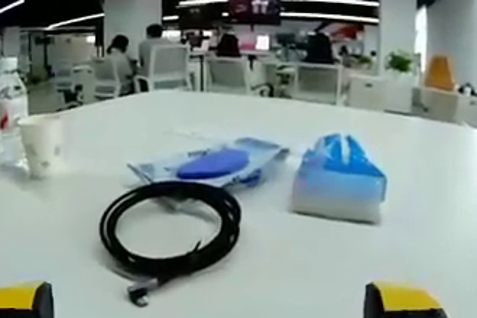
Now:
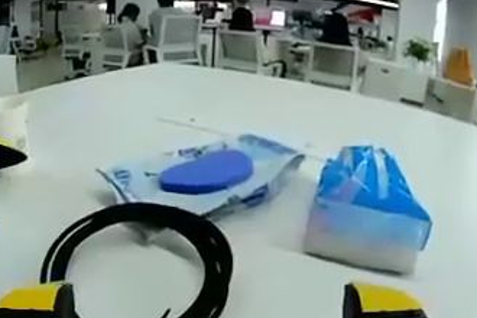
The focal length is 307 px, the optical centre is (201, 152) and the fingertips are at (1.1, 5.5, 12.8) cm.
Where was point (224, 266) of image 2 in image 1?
[234, 215]
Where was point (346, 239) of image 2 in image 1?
[322, 198]
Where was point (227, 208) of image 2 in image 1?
[231, 187]
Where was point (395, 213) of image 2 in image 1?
[357, 174]
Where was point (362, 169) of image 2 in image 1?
[330, 147]
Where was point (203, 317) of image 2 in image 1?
[225, 241]
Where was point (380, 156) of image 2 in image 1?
[345, 139]
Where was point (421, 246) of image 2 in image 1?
[381, 198]
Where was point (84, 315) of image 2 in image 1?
[136, 251]
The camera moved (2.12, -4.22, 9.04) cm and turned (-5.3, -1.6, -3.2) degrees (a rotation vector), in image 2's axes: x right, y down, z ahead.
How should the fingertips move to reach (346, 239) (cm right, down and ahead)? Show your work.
Same point in image 1: (322, 198)
Lens distortion: too large to triangulate
Estimated depth: about 21.8 cm
Right of the camera: about 11.5 cm
Down from the camera: about 6.9 cm
Offset = (right, down, depth) - fingertips = (11.5, 6.9, 21.8) - (1.1, 5.5, 12.8) = (10.4, 1.4, 9.0) cm
Is that point where the fingertips would close? no
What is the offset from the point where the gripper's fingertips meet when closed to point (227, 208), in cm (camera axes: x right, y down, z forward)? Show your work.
Same point in image 1: (231, 187)
Lens distortion: small
Without the rotation = (231, 187) rotated by (5.3, 1.6, 3.2) degrees = (238, 160)
Disparity in y = 160 - 208 = -48 px
Pixels from centre = 160 - 152 = 8 px
Depth = (focal length * move down - pixels from centre * move ahead) / disparity = (307 * (-4.22) - 8 * 9.04) / (-48) = (-1295.54 - 72.32) / (-48) = -1367.86 / (-48) = 28.5 cm
Right of the camera = (x - centre x) * depth / focal length = (227 - 201) * 28.5 / 307 = 2.4 cm
Down from the camera = (y - centre y) * depth / focal length = (208 - 152) * 28.5 / 307 = 5.2 cm
Offset = (right, down, depth) - fingertips = (2.4, 5.2, 28.5) - (1.1, 5.5, 12.8) = (1.3, -0.3, 15.7) cm
Is that point where the fingertips would close? no
